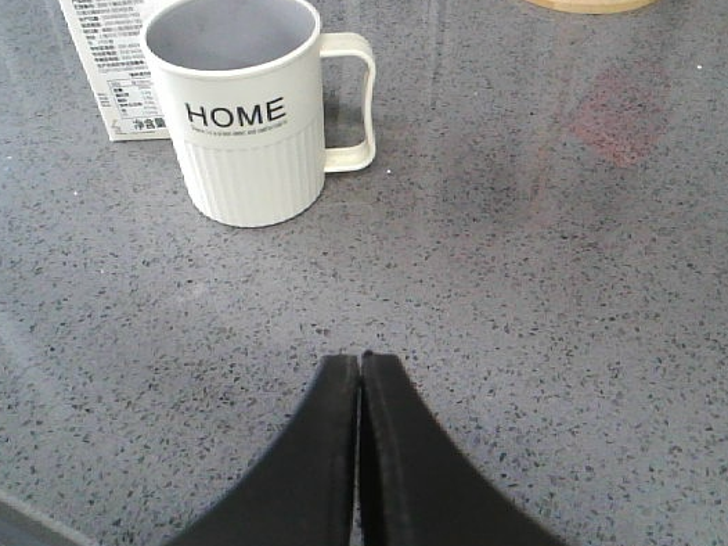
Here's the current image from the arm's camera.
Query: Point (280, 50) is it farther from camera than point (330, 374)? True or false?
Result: true
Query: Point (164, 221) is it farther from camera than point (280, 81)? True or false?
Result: true
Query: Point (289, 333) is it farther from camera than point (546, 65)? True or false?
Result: false
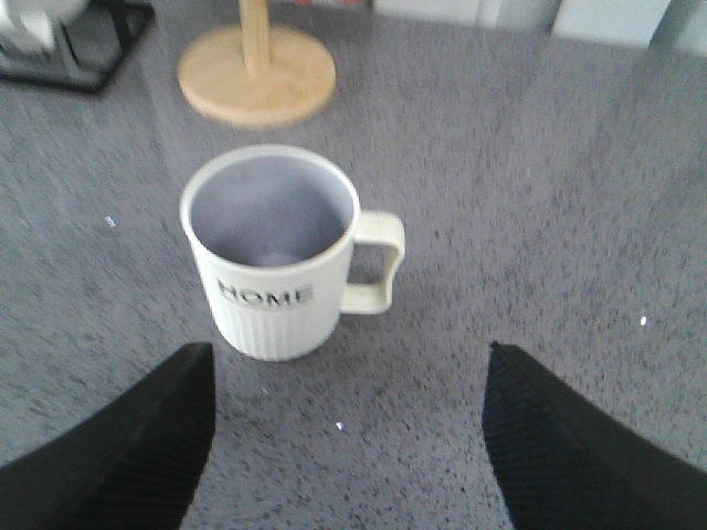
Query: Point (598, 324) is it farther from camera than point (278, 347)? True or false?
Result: true
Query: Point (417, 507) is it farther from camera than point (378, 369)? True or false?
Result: false
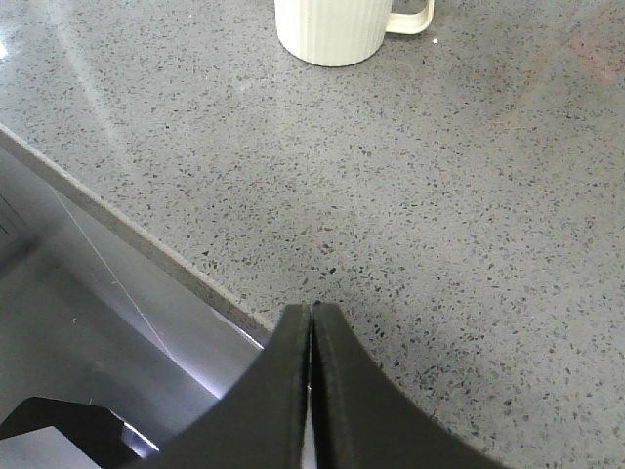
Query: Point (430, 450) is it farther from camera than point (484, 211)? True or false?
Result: false
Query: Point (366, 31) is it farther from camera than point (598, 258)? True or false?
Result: true
